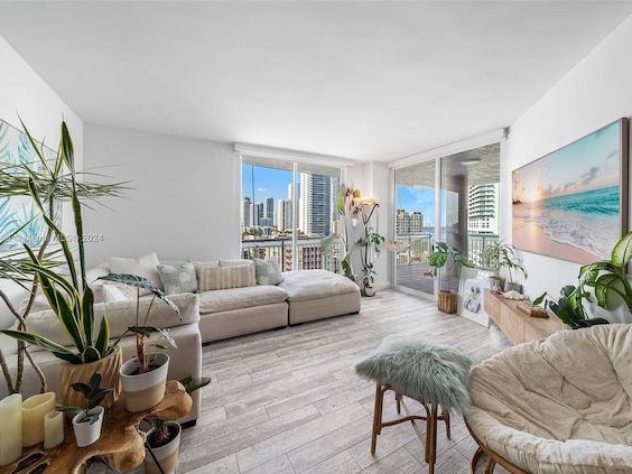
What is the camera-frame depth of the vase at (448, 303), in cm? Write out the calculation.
Edges: (447, 290), (447, 313)
Real span across the view ≈ 34.2 cm
Span in pixels = 313 − 290 = 23 px
Focal length ≈ 250 px
Depth = focal length × real span / span in pixels = 250 × 34.2 / 23 = 371.7 cm
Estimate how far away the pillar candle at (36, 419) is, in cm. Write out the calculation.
Edges: (38, 394), (38, 443)
Real span across the view ≈ 16.8 cm
Span in pixels = 443 − 394 = 49 px
Depth = focal length × real span / span in pixels = 250 × 16.8 / 49 = 85.7 cm
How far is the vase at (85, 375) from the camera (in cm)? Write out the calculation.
Edges: (59, 377), (120, 377)
Real span across the view ≈ 23.2 cm
Span in pixels = 120 − 59 = 61 px
Depth = focal length × real span / span in pixels = 250 × 23.2 / 61 = 95.1 cm
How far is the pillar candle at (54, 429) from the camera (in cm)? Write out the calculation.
Edges: (53, 409), (52, 448)
Real span across the view ≈ 13.2 cm
Span in pixels = √((53 − 52)² + (448 − 409)²) = 39 px
Depth = focal length × real span / span in pixels = 250 × 13.2 / 39 = 84.6 cm
